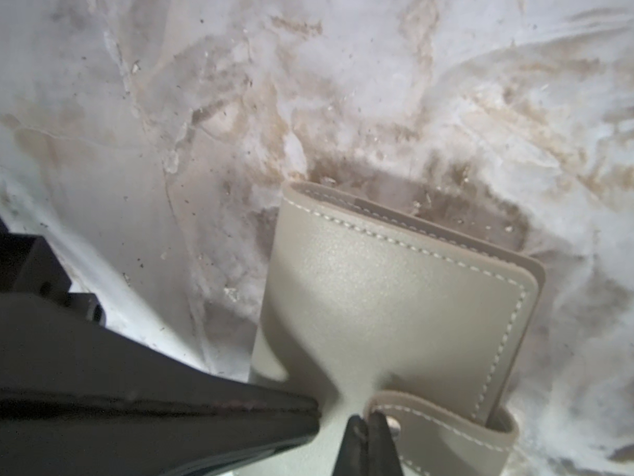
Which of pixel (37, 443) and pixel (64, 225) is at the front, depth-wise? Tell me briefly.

Pixel (37, 443) is nearer.

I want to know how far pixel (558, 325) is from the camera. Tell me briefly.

The depth is 8.8 centimeters.

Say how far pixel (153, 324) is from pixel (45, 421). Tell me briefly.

~8.8 centimeters

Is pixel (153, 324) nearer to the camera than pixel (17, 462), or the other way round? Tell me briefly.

That's pixel (17, 462).

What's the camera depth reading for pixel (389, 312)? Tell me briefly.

9.4 centimeters or so.

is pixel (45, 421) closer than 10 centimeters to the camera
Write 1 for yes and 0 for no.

1

